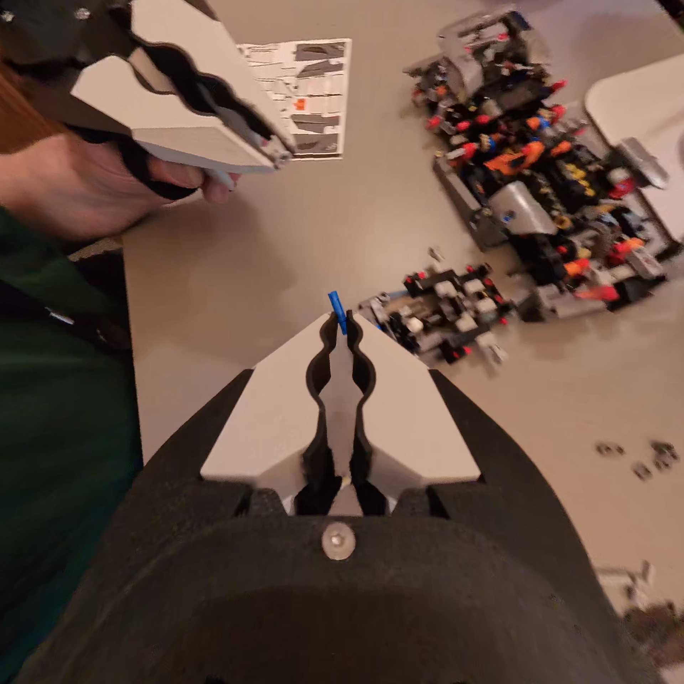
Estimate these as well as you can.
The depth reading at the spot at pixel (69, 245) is 29.4 centimeters.
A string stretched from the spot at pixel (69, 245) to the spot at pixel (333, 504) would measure 35.9 centimeters.
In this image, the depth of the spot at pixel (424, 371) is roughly 9.4 centimeters.
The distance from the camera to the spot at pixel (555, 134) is 19.9 centimeters.
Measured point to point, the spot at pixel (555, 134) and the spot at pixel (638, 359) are 17.4 centimeters apart.
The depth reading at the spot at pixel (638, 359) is 21.4 centimeters.
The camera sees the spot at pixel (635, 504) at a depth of 19.3 centimeters.
